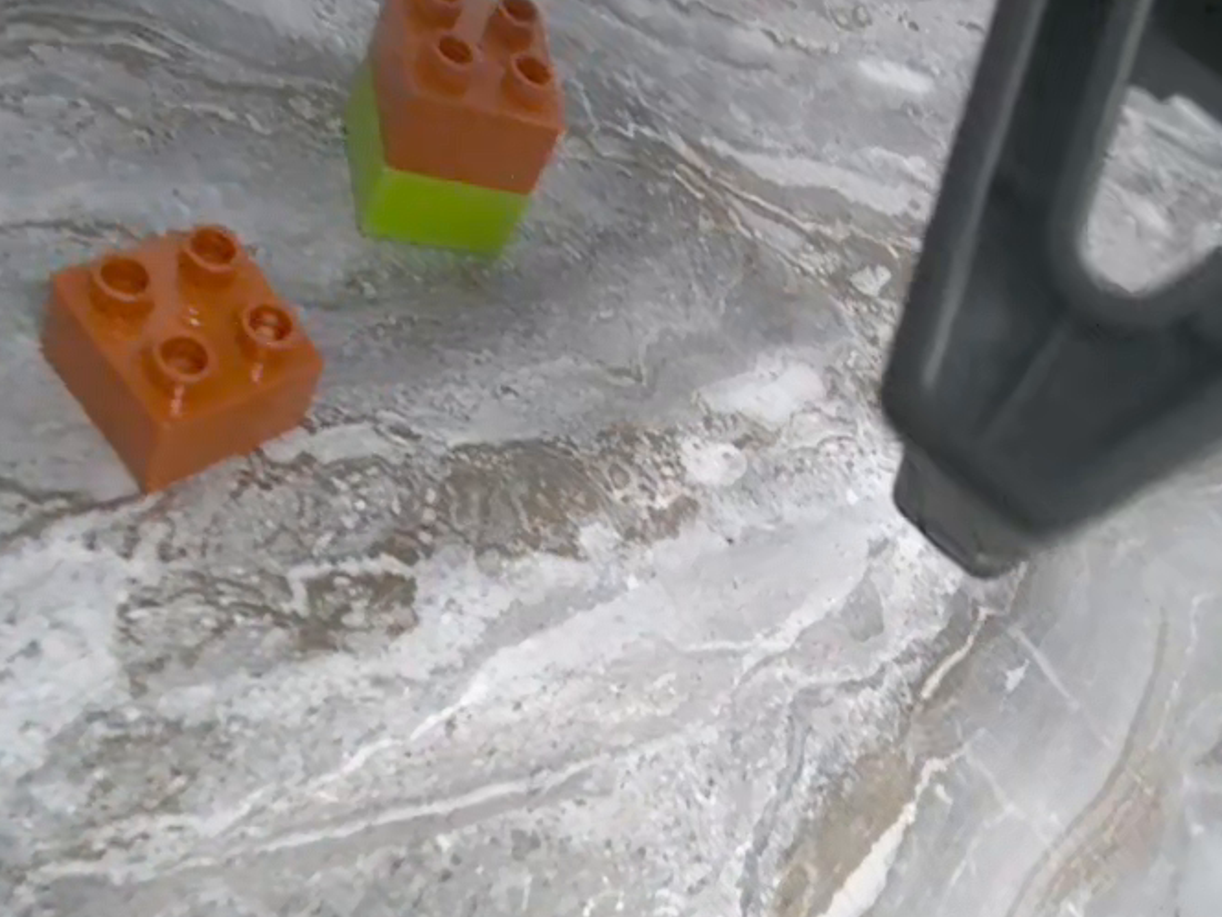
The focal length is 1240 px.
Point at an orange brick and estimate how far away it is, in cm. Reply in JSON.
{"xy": [186, 356], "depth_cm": 20.0}
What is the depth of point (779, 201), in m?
0.330
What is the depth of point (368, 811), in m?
0.200
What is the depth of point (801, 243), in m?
0.327
